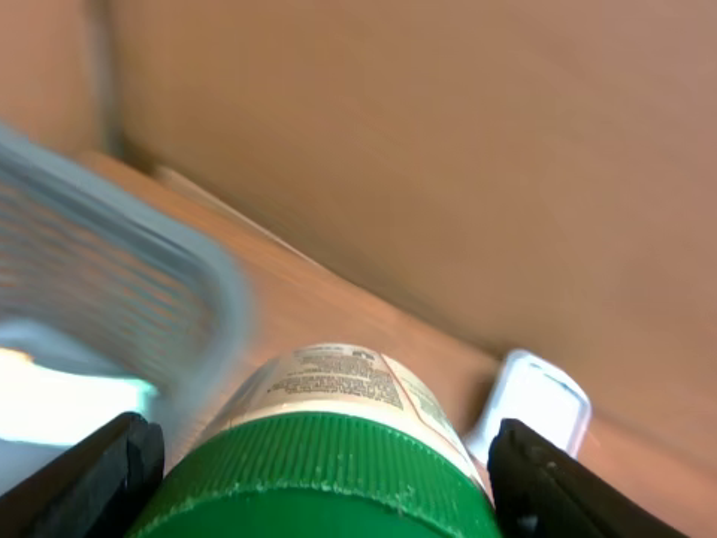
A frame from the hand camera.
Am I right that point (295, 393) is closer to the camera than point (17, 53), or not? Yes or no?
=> yes
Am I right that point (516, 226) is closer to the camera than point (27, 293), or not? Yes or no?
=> no
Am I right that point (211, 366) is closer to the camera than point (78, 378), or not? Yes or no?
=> yes
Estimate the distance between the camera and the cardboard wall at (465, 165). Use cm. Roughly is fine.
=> 51 centimeters
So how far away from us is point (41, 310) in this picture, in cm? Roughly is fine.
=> 46 centimeters
